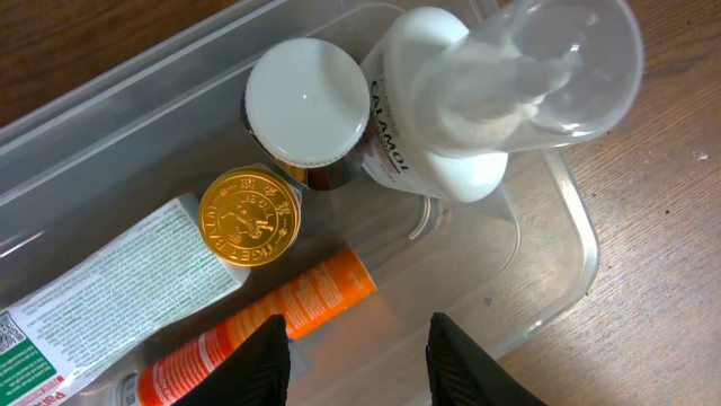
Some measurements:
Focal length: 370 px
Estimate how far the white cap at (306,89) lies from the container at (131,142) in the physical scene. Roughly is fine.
0.15 m

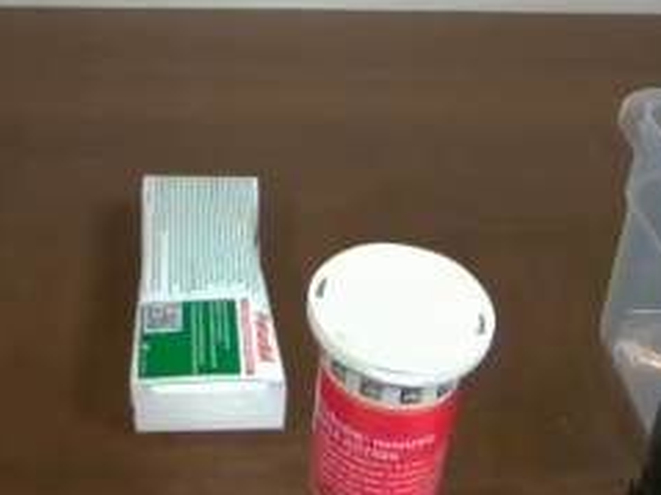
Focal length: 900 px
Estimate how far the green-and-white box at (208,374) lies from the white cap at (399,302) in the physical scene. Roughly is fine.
0.14 m

